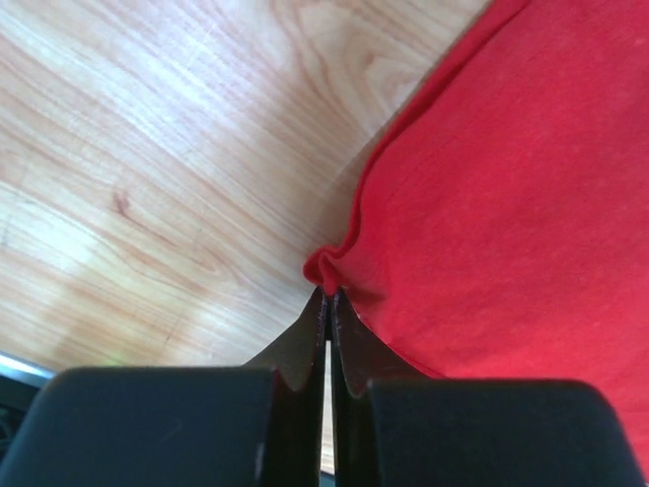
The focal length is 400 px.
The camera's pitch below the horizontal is 59°.
